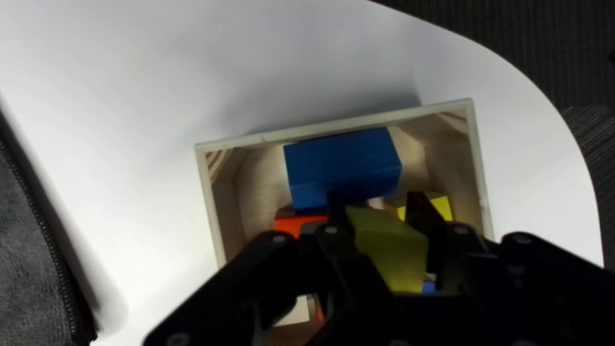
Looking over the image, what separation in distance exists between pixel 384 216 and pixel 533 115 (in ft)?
0.469

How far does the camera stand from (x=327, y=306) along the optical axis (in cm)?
11.0

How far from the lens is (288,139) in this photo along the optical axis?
169 millimetres

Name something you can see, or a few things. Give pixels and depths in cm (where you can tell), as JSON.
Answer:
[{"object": "red block", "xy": [294, 224]}, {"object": "blue block", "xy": [341, 163], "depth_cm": 18.8}, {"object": "smaller yellow block", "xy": [442, 208]}, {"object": "tall yellow block", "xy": [393, 247], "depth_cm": 13.7}]

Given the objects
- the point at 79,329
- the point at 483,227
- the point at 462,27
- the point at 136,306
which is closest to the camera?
the point at 483,227

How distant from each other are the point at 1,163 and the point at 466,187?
0.267 metres

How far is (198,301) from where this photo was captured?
0.090 m

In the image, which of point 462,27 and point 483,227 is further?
point 462,27

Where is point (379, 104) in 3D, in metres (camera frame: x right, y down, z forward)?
(0.045, -0.045, 0.227)

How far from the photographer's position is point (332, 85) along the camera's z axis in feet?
0.737

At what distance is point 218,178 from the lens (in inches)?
6.80

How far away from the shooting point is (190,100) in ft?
0.724

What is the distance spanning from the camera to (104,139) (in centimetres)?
21.9

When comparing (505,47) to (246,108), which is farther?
(505,47)

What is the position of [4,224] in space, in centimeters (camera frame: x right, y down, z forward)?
(-18.4, 3.0, 21.3)

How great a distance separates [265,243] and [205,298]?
0.029 m

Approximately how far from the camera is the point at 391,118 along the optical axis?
6.65 inches

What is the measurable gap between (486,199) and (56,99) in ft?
0.827
